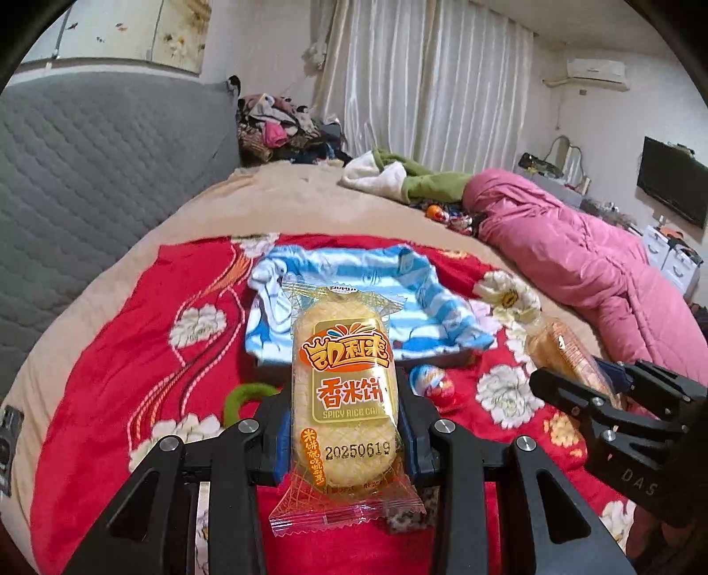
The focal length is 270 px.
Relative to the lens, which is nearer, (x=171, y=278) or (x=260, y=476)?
(x=260, y=476)

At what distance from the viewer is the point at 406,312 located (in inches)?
18.27

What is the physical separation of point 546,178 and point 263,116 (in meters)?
2.744

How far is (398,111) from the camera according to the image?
2.081 m

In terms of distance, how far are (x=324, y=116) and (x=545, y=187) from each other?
2.327 metres

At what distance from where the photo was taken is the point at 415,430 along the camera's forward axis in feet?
0.260

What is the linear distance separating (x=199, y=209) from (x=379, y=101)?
7.013 feet

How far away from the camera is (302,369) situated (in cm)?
9.7

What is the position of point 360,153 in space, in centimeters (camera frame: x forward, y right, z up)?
(234.9, 10.5, 143.8)

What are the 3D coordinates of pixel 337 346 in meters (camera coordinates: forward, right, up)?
(0.101, -0.004, -0.016)

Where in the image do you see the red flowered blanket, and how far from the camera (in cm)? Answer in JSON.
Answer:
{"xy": [132, 335], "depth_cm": 30.8}

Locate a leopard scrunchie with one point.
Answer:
(405, 515)

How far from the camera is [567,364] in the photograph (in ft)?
0.380

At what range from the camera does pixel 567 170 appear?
7.443 ft

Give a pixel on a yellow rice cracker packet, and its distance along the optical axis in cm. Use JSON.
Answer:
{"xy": [344, 389], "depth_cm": 9.0}

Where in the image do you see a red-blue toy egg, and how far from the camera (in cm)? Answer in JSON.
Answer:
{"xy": [436, 385], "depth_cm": 30.3}

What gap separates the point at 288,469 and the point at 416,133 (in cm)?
286.8

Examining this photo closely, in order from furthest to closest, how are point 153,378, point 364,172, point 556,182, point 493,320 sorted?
point 556,182 → point 364,172 → point 493,320 → point 153,378

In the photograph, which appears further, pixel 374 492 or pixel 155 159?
pixel 155 159

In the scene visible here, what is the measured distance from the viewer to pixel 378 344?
0.102 m

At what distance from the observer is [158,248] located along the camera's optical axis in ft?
1.876
